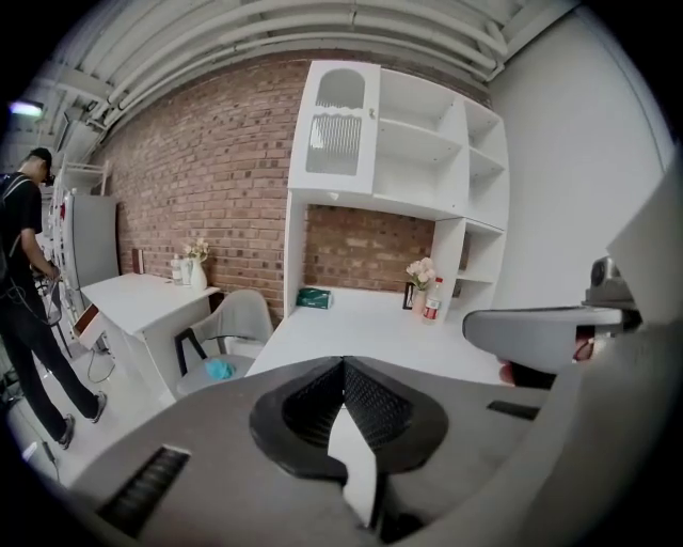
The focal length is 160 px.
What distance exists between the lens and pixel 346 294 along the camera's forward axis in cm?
86.3

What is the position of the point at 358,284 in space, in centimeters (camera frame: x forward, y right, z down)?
(94.6, 8.5, 6.7)

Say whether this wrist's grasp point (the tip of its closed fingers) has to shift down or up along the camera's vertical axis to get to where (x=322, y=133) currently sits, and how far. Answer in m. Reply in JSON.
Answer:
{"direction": "up", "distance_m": 0.576}

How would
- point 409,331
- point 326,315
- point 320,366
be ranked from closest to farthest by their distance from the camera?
point 320,366 < point 409,331 < point 326,315

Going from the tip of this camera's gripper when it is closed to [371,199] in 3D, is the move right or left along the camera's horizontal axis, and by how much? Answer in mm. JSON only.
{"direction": "right", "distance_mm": 103}

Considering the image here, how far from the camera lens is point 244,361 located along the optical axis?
73.1 cm

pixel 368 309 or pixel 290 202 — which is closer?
pixel 290 202

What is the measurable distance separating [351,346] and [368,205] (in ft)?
1.995

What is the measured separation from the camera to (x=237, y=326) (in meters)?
0.807

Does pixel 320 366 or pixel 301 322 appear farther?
pixel 301 322

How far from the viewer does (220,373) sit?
0.565 meters

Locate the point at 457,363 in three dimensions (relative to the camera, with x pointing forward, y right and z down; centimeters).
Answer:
(42.6, 37.7, 30.1)

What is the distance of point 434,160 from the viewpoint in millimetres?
687

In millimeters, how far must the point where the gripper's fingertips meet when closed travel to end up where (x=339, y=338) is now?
482

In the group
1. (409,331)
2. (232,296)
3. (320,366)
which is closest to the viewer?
(320,366)

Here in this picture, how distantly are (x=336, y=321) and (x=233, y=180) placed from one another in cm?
101.3

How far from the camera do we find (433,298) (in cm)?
67.7

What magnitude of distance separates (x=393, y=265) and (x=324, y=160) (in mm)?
660

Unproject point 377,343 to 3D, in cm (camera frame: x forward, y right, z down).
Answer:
(54.0, 12.0, 25.0)

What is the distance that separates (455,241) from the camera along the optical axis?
630mm

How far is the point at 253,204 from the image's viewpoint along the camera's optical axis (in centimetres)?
82.7

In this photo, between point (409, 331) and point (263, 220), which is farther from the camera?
point (263, 220)

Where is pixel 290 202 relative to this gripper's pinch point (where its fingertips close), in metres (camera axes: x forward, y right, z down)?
(0.437, -0.202, -0.315)

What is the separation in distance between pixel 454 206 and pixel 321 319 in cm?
78.1

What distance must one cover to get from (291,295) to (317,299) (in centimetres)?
13.2

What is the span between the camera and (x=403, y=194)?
771mm

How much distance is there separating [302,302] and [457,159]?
1.011m
